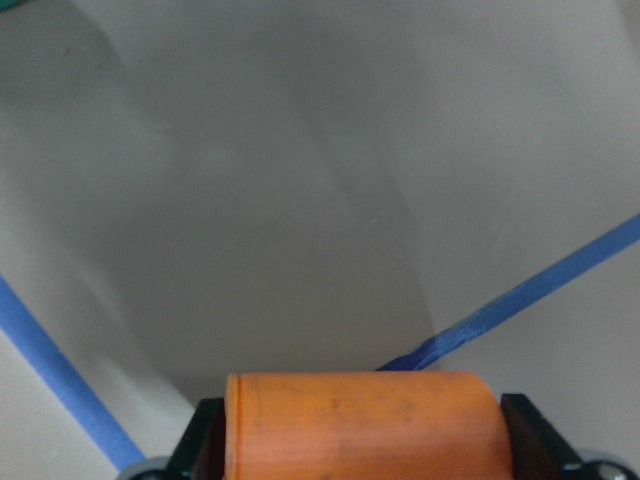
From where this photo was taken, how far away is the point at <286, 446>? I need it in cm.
11.9 centimeters.
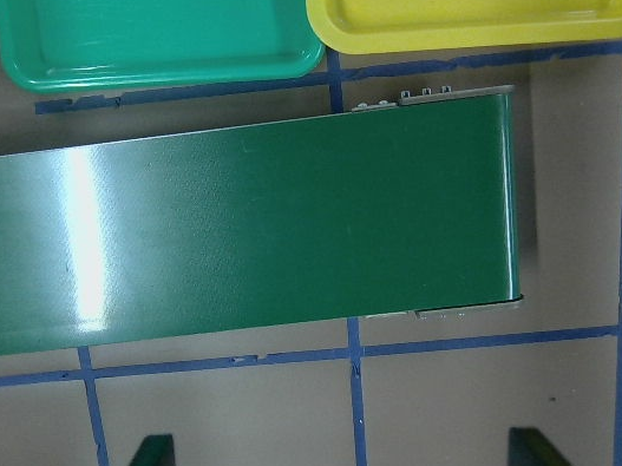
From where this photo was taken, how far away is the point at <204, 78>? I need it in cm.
42.0 centimeters.
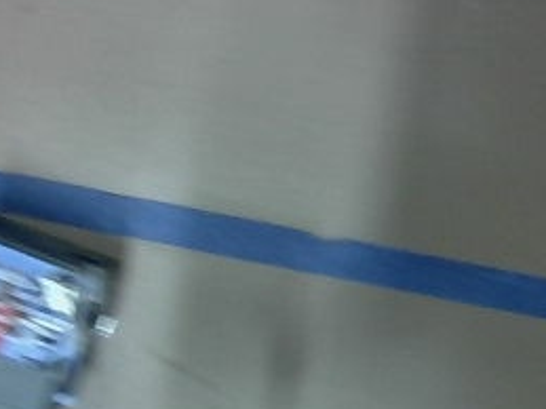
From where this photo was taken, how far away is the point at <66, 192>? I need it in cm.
24.2 centimeters.
